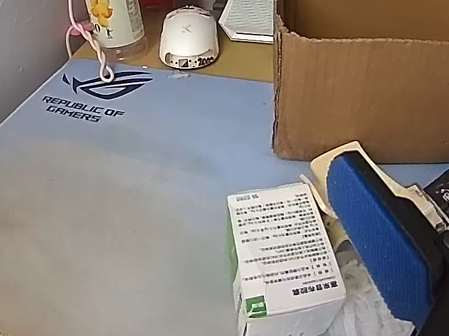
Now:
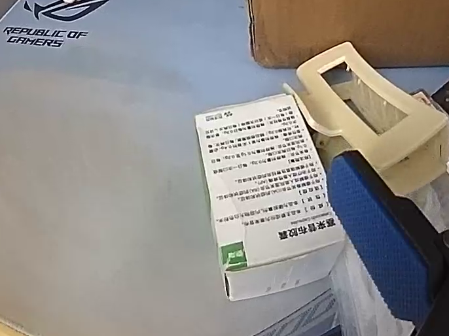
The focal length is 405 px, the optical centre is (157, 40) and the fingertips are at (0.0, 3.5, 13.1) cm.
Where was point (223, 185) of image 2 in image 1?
[249, 252]
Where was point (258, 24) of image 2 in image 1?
[281, 122]
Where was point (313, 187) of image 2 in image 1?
[321, 257]
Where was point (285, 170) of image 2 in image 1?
[300, 242]
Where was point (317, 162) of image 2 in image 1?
[325, 237]
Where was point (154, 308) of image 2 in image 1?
out of view
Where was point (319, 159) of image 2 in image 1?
[326, 235]
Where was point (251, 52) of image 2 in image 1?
[271, 145]
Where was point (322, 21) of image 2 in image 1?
[336, 123]
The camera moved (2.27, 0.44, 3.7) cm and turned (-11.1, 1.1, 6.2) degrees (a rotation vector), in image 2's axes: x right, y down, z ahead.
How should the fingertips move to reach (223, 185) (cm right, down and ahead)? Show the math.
In image 1: (249, 252)
Lens distortion: too large to triangulate
Estimated depth: about 14.6 cm
Right of the camera: about 2.5 cm
Down from the camera: about 5.5 cm
From the fingertips = (right, down, depth) - fingertips = (2.5, 5.5, 14.6) - (0.0, 3.5, 13.1) = (2.5, 2.0, 1.5) cm
Would the fingertips close on that exact spot? no
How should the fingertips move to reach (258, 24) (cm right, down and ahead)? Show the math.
In image 1: (281, 122)
Lens distortion: too large to triangulate
Estimated depth: about 23.1 cm
Right of the camera = (x - centre x) * depth / focal length = (258 - 157) * 23.1 / 405 = 5.8 cm
Down from the camera = (y - centre y) * depth / focal length = (24 - 40) * 23.1 / 405 = -0.9 cm
From the fingertips = (right, down, depth) - fingertips = (5.8, -0.9, 23.1) - (0.0, 3.5, 13.1) = (5.8, -4.4, 10.0) cm
Would the fingertips close on that exact spot? no
